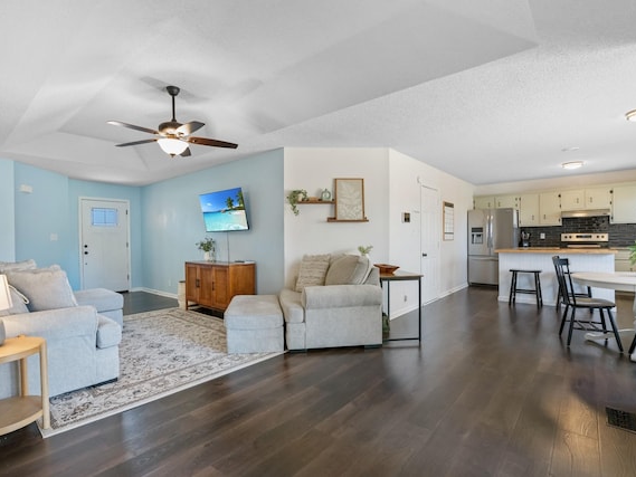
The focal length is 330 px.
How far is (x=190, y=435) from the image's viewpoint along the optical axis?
77.7 inches

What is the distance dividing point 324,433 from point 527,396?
160 centimetres

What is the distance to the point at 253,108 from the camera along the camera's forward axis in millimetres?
3478

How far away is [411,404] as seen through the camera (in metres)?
2.38

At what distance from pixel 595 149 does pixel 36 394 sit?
7007 millimetres

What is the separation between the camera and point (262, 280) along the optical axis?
191 inches

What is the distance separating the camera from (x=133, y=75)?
2.79 m

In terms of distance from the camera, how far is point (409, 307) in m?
5.14

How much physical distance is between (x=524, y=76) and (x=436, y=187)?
3377 mm

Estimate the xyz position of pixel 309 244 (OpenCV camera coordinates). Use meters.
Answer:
(-0.13, 0.08, 4.55)

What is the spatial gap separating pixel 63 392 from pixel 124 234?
17.7 ft

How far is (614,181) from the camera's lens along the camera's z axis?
22.5ft

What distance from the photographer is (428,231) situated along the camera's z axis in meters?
5.73

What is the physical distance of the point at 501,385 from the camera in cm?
269

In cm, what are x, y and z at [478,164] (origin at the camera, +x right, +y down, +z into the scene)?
(277, -128, 586)

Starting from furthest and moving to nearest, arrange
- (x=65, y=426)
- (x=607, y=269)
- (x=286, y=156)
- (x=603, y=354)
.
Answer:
(x=607, y=269), (x=286, y=156), (x=603, y=354), (x=65, y=426)

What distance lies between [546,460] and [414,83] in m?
2.71

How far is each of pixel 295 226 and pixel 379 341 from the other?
187 cm

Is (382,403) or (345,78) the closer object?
(382,403)

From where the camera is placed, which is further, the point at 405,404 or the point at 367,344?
the point at 367,344

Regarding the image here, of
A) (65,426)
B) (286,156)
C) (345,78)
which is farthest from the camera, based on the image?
(286,156)

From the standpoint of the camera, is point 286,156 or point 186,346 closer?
point 186,346

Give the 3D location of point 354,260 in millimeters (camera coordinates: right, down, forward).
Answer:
(410, 253, 3770)
